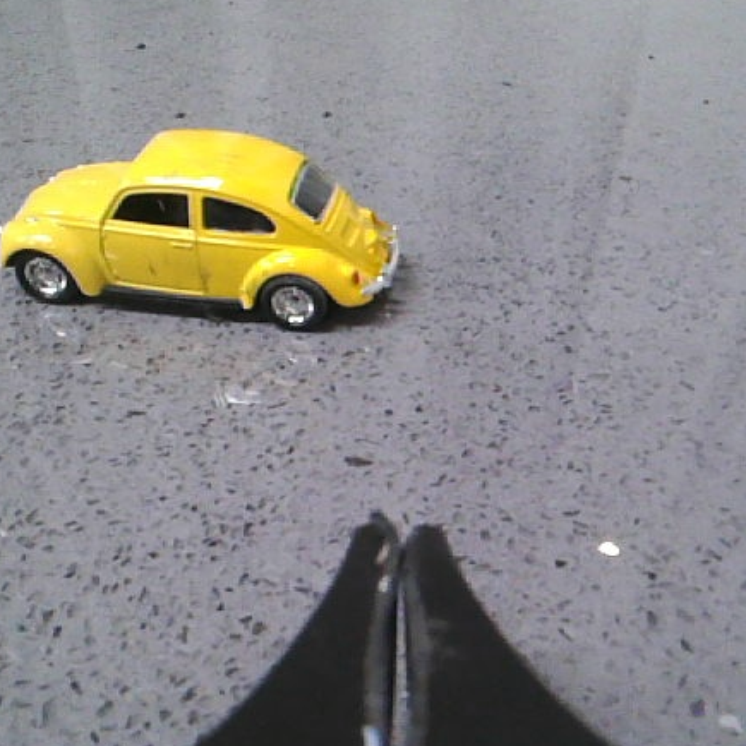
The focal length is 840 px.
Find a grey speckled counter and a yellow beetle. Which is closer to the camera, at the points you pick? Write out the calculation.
Grey speckled counter: at (667, 304), depth ≈ 24.8 cm
Yellow beetle: at (201, 225), depth ≈ 22.1 cm
Compare the depths: 22.1 < 24.8
Closer: yellow beetle
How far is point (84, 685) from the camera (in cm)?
14.6
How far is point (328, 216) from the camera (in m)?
0.226
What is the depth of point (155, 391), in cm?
20.9
